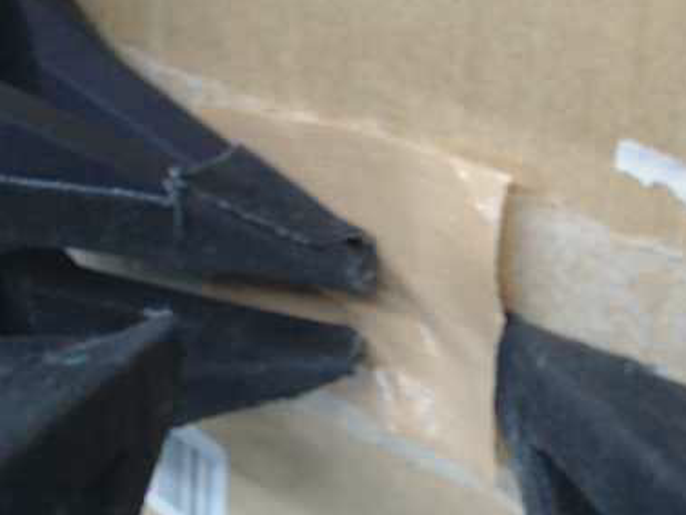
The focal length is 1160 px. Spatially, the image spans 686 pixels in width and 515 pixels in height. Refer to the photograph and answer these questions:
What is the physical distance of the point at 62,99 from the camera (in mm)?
160

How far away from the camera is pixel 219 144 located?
0.15 meters

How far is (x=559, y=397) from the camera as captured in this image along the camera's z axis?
11.6 cm

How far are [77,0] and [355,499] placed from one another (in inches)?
3.33

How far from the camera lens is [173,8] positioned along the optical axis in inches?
6.27

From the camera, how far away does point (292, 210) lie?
14.4cm

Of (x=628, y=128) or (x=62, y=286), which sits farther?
(x=62, y=286)

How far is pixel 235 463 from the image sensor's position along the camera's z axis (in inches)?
7.39

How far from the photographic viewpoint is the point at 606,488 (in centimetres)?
10.1

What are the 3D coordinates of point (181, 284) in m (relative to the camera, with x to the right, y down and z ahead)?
(-0.025, 0.004, 0.176)

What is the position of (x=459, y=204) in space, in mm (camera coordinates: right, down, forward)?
(14, -6, 138)

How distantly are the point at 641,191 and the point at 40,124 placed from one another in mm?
69

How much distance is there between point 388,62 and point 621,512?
6.4cm

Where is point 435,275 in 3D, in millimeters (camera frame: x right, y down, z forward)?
(12, 2, 145)

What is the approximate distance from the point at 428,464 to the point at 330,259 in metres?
0.04

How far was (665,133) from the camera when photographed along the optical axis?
0.12 meters

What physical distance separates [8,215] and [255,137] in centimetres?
3.5

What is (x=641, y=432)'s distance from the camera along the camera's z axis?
9.5 cm

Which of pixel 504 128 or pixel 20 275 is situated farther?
pixel 20 275

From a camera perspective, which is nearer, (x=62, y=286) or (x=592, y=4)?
(x=592, y=4)

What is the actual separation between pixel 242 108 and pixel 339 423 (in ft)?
0.15
